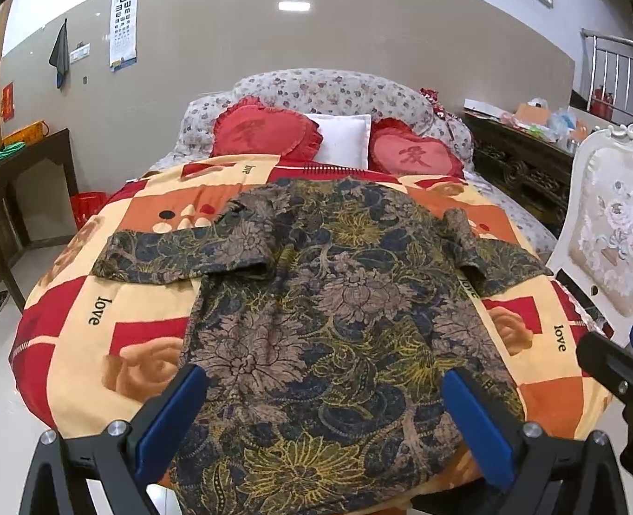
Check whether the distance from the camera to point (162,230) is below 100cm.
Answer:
Yes
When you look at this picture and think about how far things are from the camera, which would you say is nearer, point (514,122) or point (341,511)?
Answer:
Point (341,511)
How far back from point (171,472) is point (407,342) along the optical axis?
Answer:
8.8cm
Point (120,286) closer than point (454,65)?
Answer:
Yes
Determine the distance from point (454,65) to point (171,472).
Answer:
189.1cm
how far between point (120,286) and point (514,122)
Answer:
167.3cm
